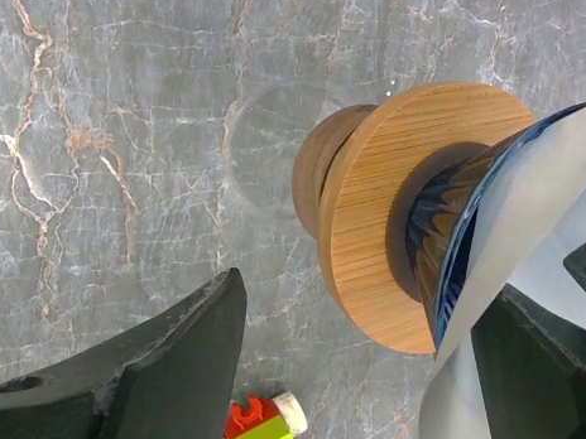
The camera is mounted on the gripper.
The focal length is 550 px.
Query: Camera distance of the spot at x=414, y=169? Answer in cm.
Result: 17.5 centimetres
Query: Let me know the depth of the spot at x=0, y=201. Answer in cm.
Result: 26.9 centimetres
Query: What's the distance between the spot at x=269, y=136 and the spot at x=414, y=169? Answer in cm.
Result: 14.6 centimetres
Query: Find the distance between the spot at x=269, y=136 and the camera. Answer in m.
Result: 0.308 metres
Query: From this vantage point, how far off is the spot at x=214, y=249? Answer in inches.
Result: 12.3 inches
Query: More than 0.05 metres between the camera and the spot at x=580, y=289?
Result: yes
